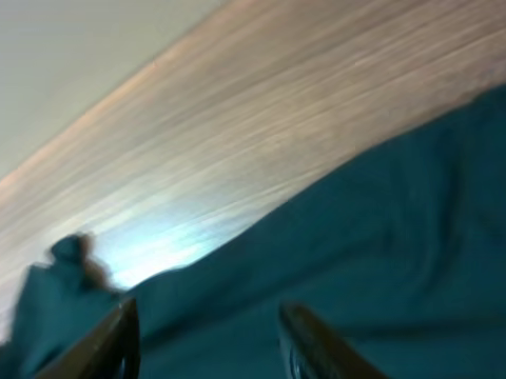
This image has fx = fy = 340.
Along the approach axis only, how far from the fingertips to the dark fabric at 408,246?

~4.5 inches

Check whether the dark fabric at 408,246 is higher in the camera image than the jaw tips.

yes

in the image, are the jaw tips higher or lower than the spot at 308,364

higher

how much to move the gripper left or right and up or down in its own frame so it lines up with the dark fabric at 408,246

right 4.8 inches; down 2.1 inches

